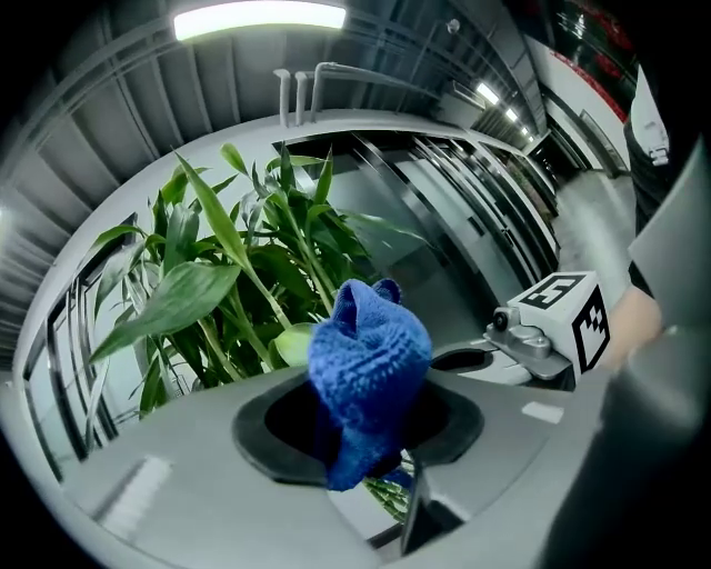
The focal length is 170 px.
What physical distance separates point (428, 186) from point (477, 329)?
1267 mm

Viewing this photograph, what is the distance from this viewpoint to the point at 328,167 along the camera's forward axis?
1.166ft

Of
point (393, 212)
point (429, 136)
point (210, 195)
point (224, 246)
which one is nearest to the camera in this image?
point (210, 195)

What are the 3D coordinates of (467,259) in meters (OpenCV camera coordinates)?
(0.763, -0.146, 1.001)

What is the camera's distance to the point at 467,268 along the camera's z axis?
102.5 cm

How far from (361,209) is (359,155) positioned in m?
0.664

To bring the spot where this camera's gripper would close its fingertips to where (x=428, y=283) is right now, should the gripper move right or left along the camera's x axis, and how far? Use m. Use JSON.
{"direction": "right", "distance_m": 0.455}

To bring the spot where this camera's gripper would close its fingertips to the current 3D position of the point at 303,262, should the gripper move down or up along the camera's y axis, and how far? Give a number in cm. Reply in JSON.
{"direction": "up", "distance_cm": 8.7}

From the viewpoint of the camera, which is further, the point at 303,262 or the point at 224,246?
the point at 303,262

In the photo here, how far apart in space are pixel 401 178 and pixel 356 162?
430 millimetres

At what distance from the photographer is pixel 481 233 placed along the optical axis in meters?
1.332

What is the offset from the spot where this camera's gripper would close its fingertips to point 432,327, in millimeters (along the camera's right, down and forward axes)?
(449, 216, 792)

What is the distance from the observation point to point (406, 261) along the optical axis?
39.51 inches

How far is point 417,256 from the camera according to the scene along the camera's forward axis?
3.423ft

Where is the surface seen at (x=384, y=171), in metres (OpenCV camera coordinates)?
(0.246, -0.869, 1.181)

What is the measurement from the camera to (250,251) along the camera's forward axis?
0.230m

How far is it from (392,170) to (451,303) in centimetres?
105.5

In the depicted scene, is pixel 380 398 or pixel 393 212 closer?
pixel 380 398

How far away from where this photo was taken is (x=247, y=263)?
20.5 cm

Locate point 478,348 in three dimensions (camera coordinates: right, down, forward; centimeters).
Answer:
(12.0, 6.5, 13.4)

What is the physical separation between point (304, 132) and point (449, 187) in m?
1.458

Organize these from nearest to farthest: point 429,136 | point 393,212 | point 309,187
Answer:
point 309,187
point 393,212
point 429,136

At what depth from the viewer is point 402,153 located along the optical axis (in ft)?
4.805

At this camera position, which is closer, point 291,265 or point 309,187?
point 291,265

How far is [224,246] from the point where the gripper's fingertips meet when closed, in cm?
22.0

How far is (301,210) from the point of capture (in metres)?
0.304

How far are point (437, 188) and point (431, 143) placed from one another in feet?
2.442
